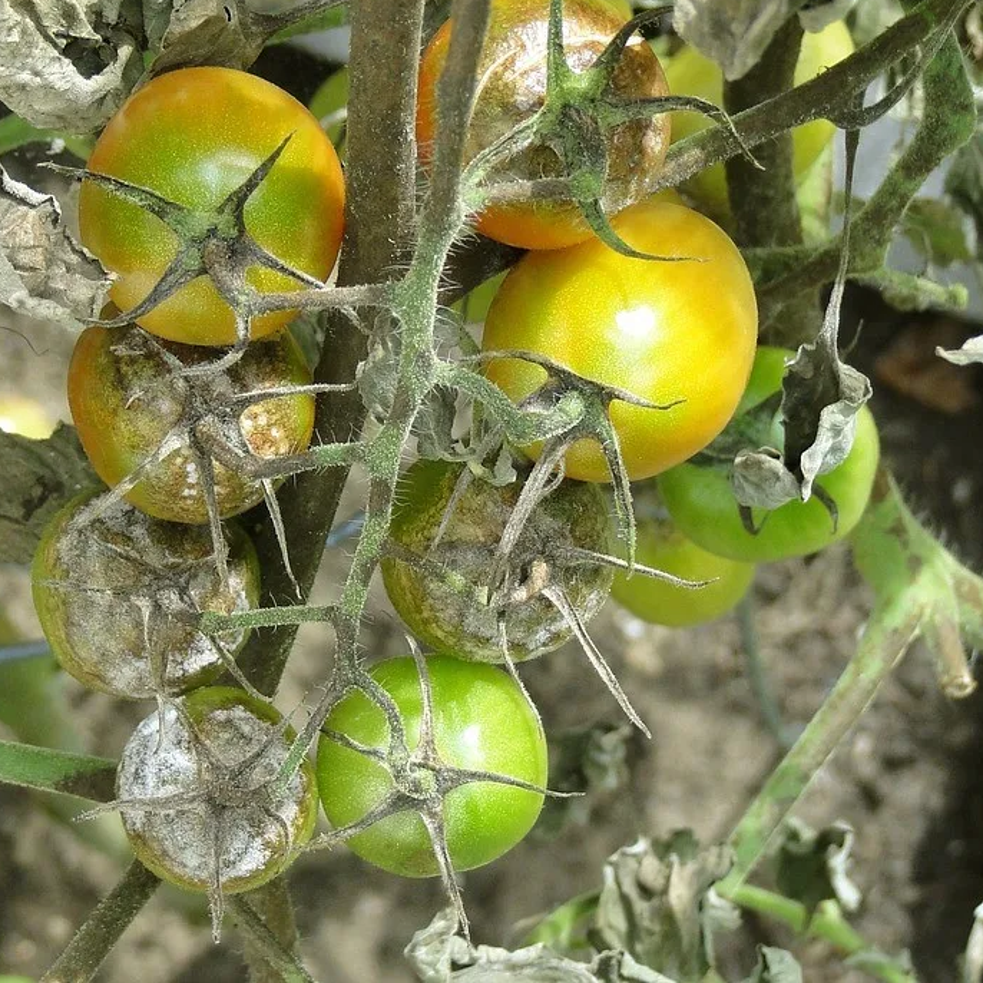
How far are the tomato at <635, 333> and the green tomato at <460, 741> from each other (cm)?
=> 6.1 centimeters.
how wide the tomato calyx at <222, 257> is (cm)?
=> 3.9 centimeters.
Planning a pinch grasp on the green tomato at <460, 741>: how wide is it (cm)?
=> 3.0 centimeters.
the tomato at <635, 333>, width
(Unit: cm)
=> 3.5 centimeters.
